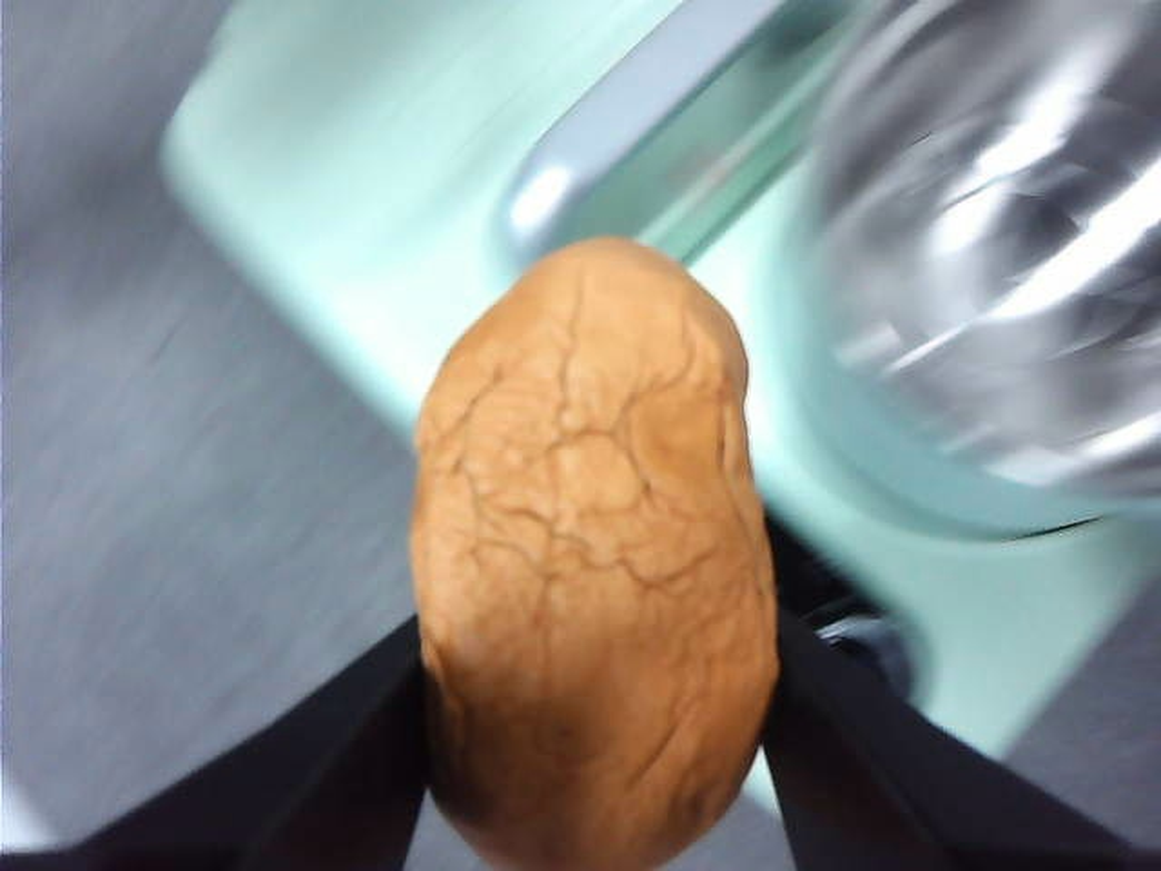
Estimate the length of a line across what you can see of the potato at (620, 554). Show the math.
Physical size ≈ 4.6 cm
Edges: (412, 574), (768, 541)
Size in pixels = √((768 - 412)² + (574 - 541)²) = 358 px
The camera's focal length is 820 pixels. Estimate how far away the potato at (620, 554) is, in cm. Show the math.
Depth = focal length · physical size / size in pixels = 820 · 4.6 / 358 = 10.5 cm
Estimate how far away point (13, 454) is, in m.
0.354
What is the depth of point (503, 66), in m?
0.280
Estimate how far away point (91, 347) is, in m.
0.364
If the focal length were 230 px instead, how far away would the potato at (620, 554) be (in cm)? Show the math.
Depth = focal length · physical size / size in pixels = 230 · 4.6 / 358 = 3.0 cm
